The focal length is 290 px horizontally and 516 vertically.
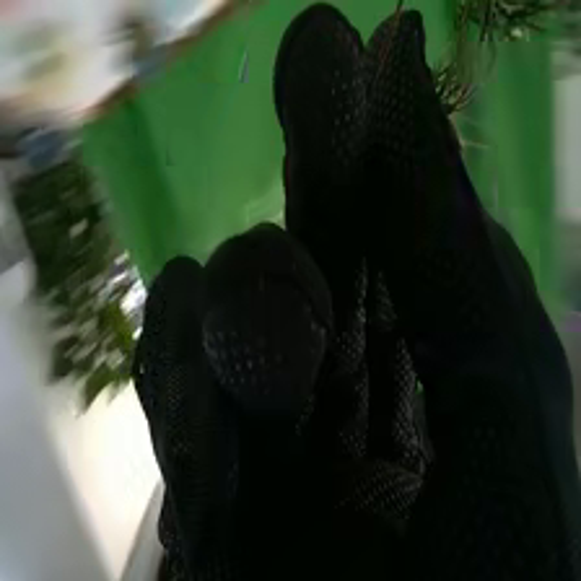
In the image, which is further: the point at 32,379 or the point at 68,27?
the point at 32,379

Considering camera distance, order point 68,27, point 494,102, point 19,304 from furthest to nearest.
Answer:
point 19,304, point 494,102, point 68,27

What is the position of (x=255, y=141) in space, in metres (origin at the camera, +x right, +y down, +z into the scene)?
(-0.159, -0.346, 1.227)

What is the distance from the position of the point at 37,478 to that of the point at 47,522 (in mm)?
244

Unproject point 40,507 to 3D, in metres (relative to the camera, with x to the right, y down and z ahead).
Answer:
(-2.103, 1.022, 2.415)

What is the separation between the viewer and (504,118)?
1.25 metres

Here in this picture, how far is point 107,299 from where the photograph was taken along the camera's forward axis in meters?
2.59

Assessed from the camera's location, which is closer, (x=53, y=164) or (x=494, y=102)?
(x=494, y=102)

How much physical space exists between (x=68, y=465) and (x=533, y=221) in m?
3.33

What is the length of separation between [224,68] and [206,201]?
12.34 inches

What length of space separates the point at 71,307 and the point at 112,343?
0.37m

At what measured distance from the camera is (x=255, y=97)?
1.20 meters

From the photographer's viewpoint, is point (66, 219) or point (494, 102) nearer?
point (494, 102)

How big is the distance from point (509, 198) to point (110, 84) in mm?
1532

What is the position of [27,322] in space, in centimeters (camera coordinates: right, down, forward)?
(-214.7, 15.7, 234.3)

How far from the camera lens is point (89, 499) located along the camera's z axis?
2548 millimetres

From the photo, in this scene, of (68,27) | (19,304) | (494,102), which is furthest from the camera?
(19,304)

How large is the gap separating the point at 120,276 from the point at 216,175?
5.977ft

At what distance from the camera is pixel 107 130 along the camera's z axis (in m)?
1.17

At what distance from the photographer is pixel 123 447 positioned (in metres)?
3.00

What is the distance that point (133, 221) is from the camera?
1.25 meters

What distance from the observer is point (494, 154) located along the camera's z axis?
128.0 centimetres

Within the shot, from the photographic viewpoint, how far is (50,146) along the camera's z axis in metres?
2.35
